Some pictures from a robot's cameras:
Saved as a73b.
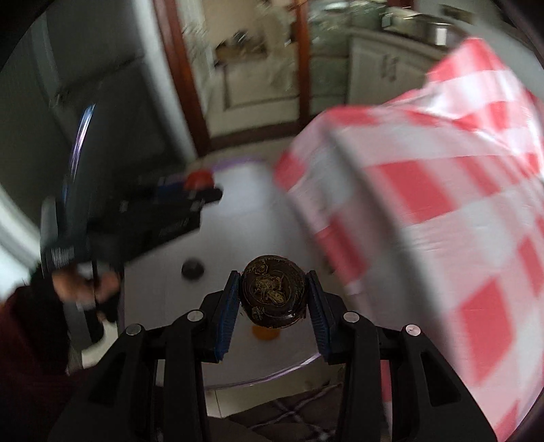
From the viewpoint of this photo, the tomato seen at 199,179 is 8.0 inches away.
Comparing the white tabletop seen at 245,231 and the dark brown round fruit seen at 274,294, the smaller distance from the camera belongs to the dark brown round fruit.
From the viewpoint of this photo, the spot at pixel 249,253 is 14.4 inches away.
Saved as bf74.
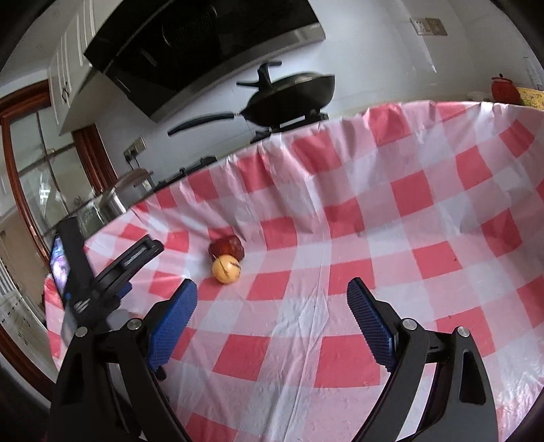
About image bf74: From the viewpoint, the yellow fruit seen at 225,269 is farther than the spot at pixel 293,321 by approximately 3.6 inches.
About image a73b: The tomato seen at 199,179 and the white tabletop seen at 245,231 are 7.8 inches apart.
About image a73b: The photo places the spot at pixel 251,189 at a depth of 15.1 inches.
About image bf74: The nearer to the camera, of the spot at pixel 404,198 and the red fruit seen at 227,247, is the spot at pixel 404,198.
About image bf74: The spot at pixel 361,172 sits 10.3 inches from the camera.
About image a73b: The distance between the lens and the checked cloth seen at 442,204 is 4.6 inches.
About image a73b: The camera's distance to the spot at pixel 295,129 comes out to 57.9 inches.
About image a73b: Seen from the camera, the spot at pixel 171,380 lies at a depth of 1.7 inches.
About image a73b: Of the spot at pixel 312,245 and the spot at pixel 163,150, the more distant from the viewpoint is the spot at pixel 163,150.
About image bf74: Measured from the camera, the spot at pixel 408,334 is 2.4 inches away.
